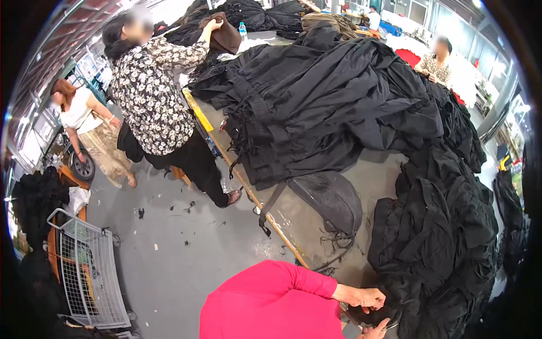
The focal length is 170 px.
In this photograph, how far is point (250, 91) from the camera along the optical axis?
0.47 meters

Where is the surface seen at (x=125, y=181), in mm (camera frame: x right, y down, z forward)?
(-1654, 87, 1492)

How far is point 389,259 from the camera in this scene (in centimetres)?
38.3

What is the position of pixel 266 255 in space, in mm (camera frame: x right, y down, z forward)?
(-25, 595, 1181)

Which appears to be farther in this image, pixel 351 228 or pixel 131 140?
pixel 131 140

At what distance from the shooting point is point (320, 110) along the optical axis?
41.8 centimetres

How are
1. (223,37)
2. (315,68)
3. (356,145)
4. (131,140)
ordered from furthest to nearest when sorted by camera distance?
(131,140)
(223,37)
(356,145)
(315,68)

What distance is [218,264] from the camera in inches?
46.04

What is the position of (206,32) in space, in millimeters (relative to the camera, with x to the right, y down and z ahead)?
(-322, -718, 619)

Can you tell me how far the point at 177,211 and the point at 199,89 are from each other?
1061mm

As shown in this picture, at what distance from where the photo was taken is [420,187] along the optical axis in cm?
39.8

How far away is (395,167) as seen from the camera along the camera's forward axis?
1.903 feet

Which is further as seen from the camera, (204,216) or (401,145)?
(204,216)

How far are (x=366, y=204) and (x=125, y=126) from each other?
1.53 meters

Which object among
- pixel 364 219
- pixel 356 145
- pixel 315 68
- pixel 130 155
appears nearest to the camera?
pixel 315 68

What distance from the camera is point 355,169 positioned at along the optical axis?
0.59 meters

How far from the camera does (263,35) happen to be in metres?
1.31

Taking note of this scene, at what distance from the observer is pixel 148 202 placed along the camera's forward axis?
4.679 ft

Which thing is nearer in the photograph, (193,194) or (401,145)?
(401,145)

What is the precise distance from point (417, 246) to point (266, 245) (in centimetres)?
105.3

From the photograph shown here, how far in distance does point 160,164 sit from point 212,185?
0.47m

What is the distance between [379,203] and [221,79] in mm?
953

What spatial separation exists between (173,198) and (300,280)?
4.907 ft
